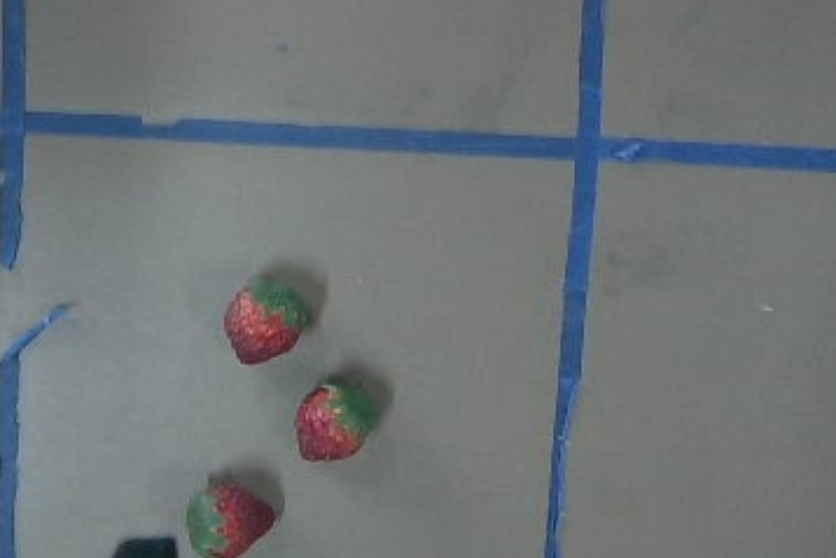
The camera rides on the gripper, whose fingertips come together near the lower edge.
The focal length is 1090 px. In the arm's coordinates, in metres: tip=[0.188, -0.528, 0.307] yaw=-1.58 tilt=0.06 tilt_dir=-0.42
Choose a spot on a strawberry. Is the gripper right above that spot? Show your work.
Strawberry: at (265, 323)
Going straight down, the gripper lands at: (440, 266)
Gap right in the image ~ -0.072 m
Gap up in the image ~ -0.018 m
Image right, in the arm's axes = (cos(yaw), sin(yaw)) = (cos(-1.58), sin(-1.58)) = (-0.009, -1.000)
Image up, in the arm's axes = (-sin(yaw), cos(yaw)) = (1.000, -0.009)
Move = gap right * image right + gap up * image up = -0.072 * (-0.009, -1.000) + (-0.018) * (1.000, -0.009) = (-0.017, 0.072) m
Goal = tip + move = (0.188, -0.528) + (-0.017, 0.072) = (0.171, -0.456) m
Distance to move = sqrt((-0.017)**2 + 0.072**2) = 0.074 m
Lined up (within 0.02 m)? 0.074 >= 0.02, so no
